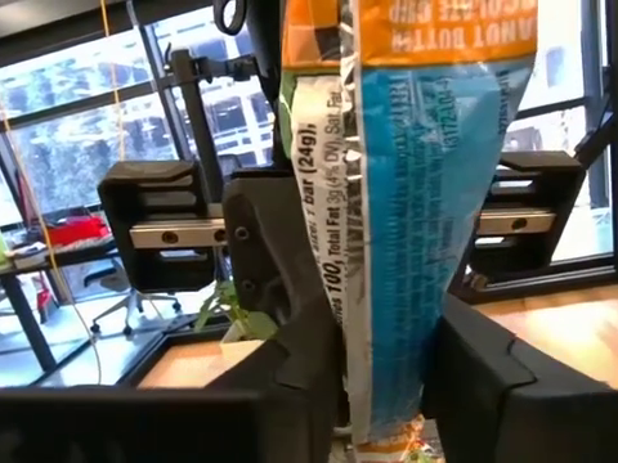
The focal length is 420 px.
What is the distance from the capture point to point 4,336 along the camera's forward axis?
337.6 cm

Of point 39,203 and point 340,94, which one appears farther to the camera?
point 39,203

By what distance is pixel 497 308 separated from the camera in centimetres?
58.2

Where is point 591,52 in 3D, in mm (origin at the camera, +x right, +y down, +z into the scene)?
(1958, -1244, 2790)

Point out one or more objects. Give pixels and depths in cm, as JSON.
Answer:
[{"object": "blue bar", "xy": [411, 220], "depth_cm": 6.9}]

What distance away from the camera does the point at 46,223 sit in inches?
85.83

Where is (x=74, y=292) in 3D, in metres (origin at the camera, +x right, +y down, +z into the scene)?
(-1.745, 0.457, 3.148)

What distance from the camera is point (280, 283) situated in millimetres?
171

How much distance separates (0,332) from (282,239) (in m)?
4.21

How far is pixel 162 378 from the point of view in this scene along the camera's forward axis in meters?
0.62

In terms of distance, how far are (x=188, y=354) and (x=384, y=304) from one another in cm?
65.8

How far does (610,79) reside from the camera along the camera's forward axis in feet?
1.64

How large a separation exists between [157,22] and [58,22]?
68.6cm

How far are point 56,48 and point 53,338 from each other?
2164 millimetres

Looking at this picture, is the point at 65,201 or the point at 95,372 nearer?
the point at 95,372

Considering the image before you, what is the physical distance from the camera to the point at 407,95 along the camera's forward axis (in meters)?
0.06

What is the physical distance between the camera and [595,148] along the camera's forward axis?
52.1cm

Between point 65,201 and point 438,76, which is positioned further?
point 65,201
